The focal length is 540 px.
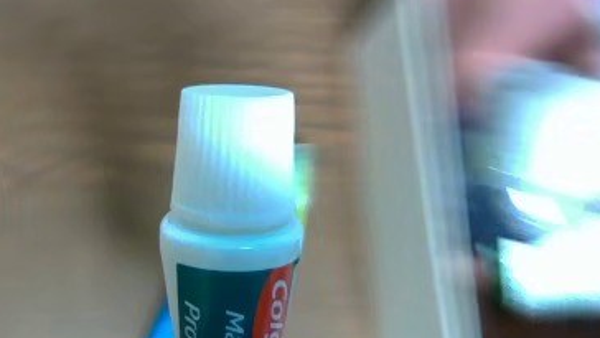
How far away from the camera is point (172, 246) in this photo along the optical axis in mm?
70

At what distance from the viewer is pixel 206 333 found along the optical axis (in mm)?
71

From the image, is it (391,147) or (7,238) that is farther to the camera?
(391,147)

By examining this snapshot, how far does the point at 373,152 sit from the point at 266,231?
26.5 centimetres

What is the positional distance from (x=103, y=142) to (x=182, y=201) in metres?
0.246

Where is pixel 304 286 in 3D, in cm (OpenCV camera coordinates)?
(0.1, 6.7, 30.8)

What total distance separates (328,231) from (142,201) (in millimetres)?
109

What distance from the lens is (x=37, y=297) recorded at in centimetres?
26.8

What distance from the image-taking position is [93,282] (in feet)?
0.909

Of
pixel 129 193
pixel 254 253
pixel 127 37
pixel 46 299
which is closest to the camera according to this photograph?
pixel 254 253

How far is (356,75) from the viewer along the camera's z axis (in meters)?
0.349

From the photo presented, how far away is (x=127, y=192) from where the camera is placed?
0.964 feet

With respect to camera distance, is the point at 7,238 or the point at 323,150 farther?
the point at 323,150

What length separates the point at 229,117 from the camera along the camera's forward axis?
0.226ft

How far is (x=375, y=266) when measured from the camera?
0.321 metres

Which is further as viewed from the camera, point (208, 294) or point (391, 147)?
point (391, 147)

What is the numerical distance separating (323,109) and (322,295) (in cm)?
11.2

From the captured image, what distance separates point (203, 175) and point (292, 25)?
0.291 meters

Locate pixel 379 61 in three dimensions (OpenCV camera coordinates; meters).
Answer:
(0.045, -0.063, 0.328)

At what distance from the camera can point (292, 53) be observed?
0.341 m

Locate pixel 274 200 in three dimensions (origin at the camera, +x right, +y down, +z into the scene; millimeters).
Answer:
(-4, 4, 72)

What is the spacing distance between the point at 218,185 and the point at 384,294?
0.867 feet

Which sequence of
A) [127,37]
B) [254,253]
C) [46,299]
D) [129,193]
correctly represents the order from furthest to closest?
[127,37]
[129,193]
[46,299]
[254,253]
